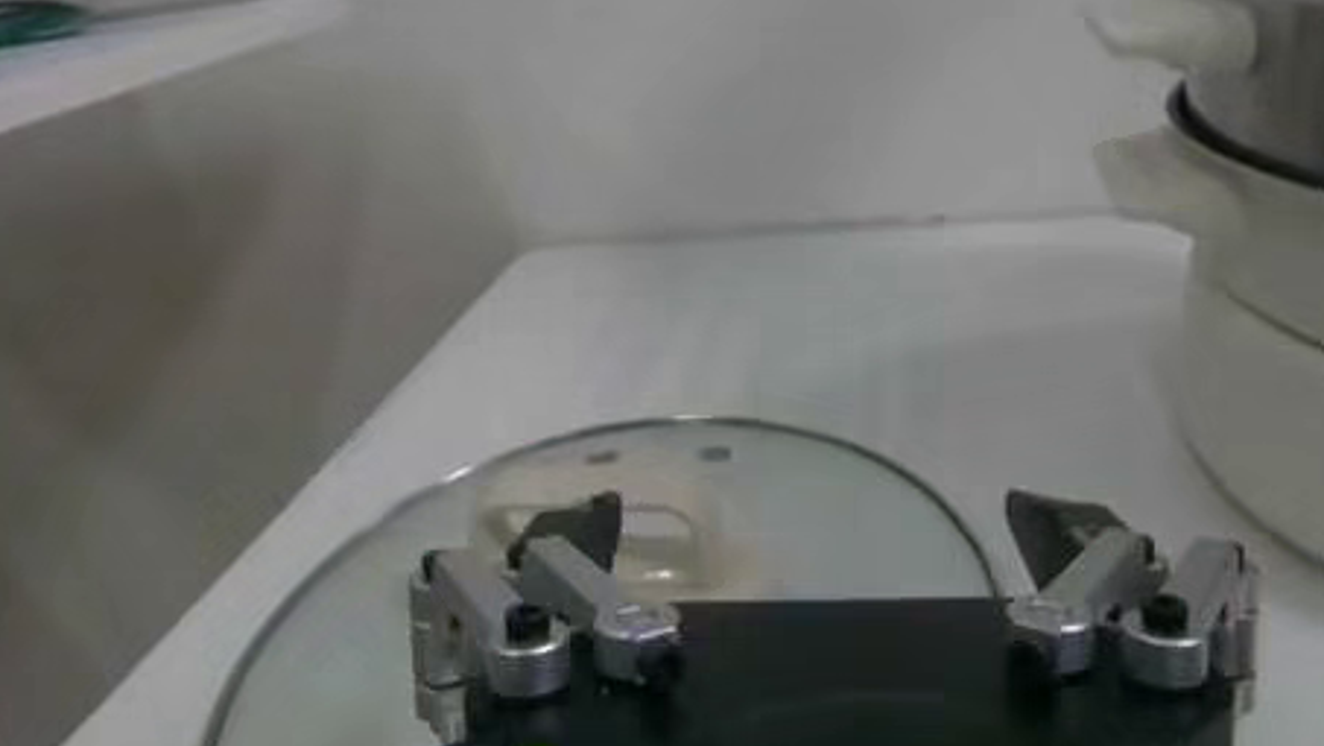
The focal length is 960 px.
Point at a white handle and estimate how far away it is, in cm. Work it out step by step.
Location: (1176, 27)
Endpoints: (1088, 27), (1255, 27)
Span in pixels = 1255 - 1088 = 167 px
Real span: about 5.5 cm
Depth = focal length * real span / span in pixels = 960 * 5.5 / 167 = 31.6 cm
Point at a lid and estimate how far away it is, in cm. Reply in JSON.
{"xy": [773, 513], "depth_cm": 41.0}
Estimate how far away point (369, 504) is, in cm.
45.9
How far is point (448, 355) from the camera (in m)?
0.598
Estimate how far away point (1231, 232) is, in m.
0.340
